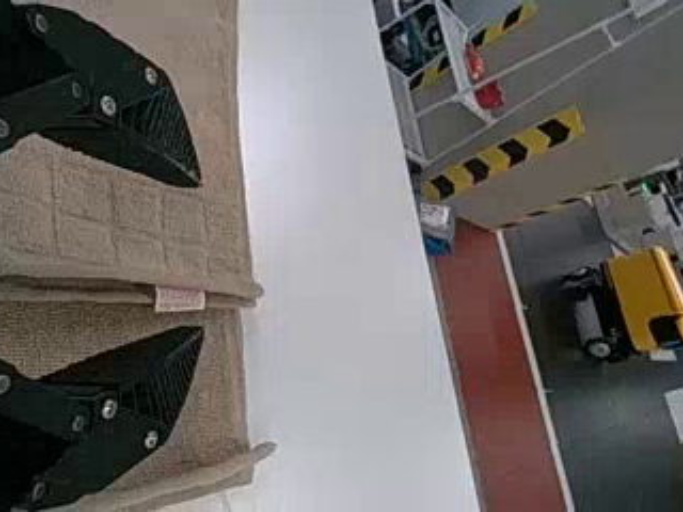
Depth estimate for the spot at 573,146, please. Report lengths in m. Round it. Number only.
2.0
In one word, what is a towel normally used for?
Drying
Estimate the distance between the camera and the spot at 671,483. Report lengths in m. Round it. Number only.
4.2
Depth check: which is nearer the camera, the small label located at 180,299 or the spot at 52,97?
spot at 52,97
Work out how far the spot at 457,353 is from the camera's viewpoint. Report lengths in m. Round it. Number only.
2.2
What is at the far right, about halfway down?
It is a yellow and black wheeled machine.
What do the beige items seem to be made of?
They seem to be made of soft terry cloth.
